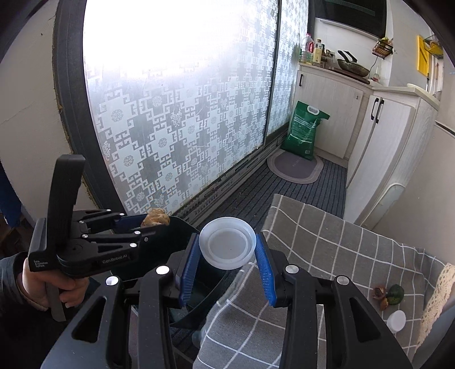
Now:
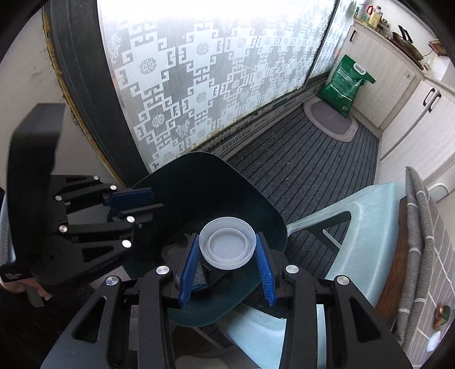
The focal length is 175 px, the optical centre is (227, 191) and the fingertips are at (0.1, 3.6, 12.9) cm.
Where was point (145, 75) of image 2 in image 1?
[127, 167]
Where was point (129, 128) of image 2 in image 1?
[121, 202]
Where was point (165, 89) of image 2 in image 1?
[142, 175]
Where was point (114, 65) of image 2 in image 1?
[108, 162]
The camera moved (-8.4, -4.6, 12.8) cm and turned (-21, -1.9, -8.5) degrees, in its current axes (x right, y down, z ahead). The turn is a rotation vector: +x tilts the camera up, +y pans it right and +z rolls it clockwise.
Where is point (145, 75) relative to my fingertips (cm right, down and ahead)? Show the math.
Match in image 1: (127, 167)
Lens distortion: too large to triangulate
Depth by eye ≈ 20.0 cm
Right of the camera ≈ -12.4 cm
Down from the camera ≈ -17.7 cm
Offset = (right, down, depth) − fingertips = (-12.4, -17.7, 20.0) − (0.1, 3.6, 12.9) = (-12.5, -21.3, 7.1) cm
Would the fingertips close on that exact spot? no
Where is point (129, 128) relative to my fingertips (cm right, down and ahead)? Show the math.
Match in image 1: (121, 202)
Lens distortion: too large to triangulate
Depth by eye ≈ 25.3 cm
Right of the camera ≈ -16.7 cm
Down from the camera ≈ -10.9 cm
Offset = (right, down, depth) − fingertips = (-16.7, -10.9, 25.3) − (0.1, 3.6, 12.9) = (-16.8, -14.5, 12.4) cm
Would the fingertips close on that exact spot? no
